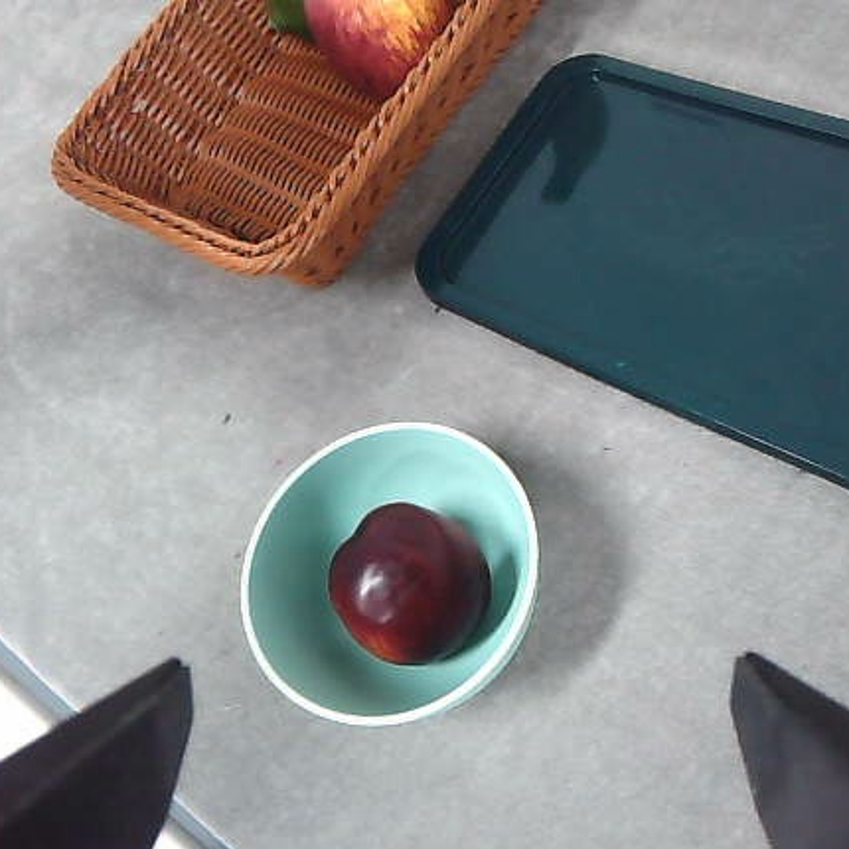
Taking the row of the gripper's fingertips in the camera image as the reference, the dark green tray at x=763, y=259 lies above it.
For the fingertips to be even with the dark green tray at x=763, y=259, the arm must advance 30.5 cm.
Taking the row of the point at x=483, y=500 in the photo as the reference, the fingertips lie below it.
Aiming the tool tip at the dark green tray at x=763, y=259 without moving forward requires 13.5 cm right and 1.6 cm up.
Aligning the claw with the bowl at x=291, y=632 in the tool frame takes 7.2 cm left and 12.5 cm down.
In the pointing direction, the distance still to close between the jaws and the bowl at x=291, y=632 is 21.7 cm.
